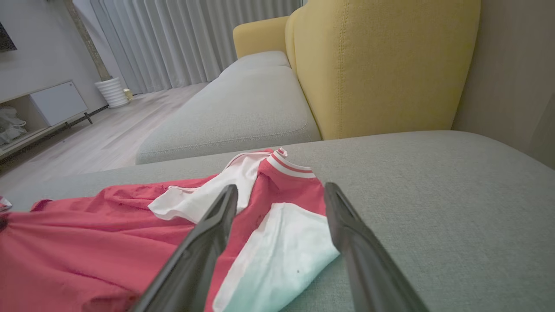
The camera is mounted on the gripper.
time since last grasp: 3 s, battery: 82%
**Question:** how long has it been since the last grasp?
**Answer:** 3 seconds

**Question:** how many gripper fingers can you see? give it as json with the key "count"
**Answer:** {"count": 2}

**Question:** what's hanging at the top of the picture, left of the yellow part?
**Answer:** a grey curtain

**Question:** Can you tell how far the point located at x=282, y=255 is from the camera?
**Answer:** around 19.8 centimeters

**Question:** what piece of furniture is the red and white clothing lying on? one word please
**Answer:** sofa

